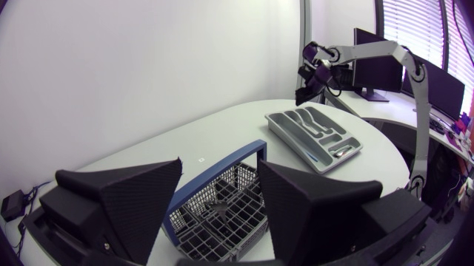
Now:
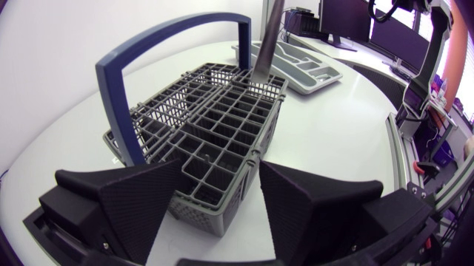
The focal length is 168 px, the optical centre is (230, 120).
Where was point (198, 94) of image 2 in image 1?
[223, 192]
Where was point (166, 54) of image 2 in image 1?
[207, 112]
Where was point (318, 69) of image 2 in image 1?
[339, 143]
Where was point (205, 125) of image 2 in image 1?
[223, 218]
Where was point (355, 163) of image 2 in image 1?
hidden
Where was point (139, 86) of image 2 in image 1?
[181, 148]
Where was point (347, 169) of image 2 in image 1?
hidden
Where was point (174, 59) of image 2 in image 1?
[213, 120]
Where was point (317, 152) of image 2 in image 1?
hidden
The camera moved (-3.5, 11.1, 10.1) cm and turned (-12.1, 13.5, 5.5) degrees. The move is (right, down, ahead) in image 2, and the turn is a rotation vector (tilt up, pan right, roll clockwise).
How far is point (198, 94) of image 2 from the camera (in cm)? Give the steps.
In image 1: (223, 192)
Lens distortion: too large to triangulate
Depth ≈ 21.5 cm
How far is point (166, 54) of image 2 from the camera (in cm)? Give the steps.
In image 1: (207, 112)
Lens distortion: too large to triangulate
Depth ≈ 69.2 cm
